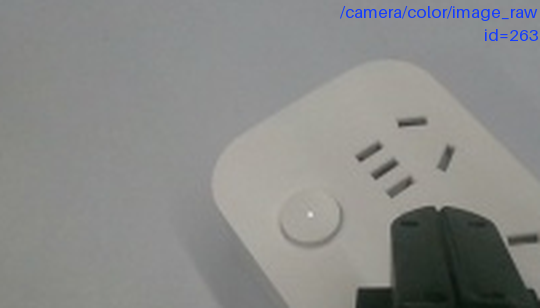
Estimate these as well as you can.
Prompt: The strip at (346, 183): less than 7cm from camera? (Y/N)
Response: N

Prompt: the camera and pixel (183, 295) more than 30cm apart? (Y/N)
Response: N

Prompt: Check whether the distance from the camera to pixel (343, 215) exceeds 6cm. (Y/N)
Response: Y

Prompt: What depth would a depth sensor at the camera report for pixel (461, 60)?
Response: 19.6cm

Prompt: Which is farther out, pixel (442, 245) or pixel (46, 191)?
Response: pixel (46, 191)

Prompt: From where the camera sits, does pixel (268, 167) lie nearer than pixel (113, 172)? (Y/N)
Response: Y

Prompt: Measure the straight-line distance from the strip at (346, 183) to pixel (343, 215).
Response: 0.9cm

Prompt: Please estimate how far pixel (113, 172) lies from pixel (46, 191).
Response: 2.0cm

